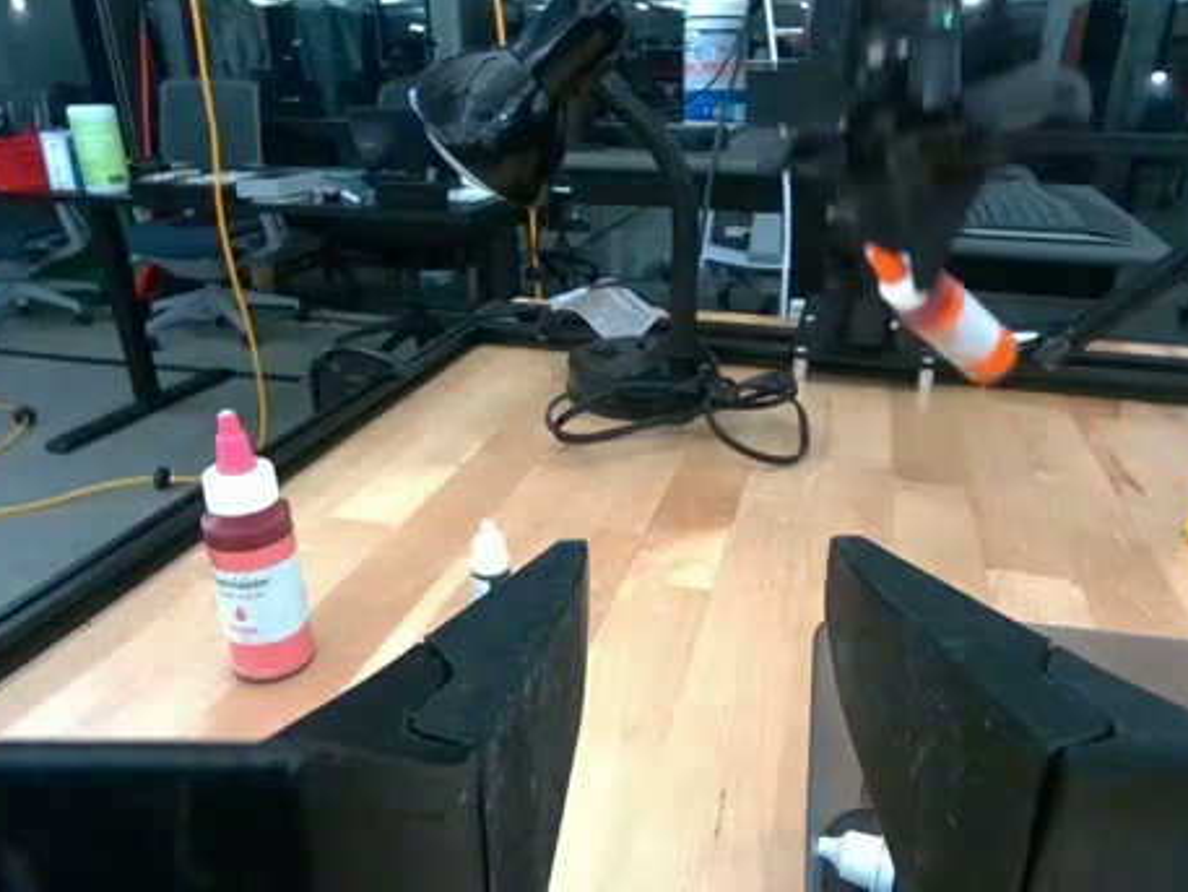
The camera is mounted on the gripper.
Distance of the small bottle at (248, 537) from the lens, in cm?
The camera is 34.0 cm from the small bottle at (248, 537).

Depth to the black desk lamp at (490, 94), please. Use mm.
The depth is 610 mm.

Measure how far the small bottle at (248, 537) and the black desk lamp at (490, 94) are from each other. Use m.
0.398 m or so.

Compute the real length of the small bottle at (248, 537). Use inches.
close to 4.6 in

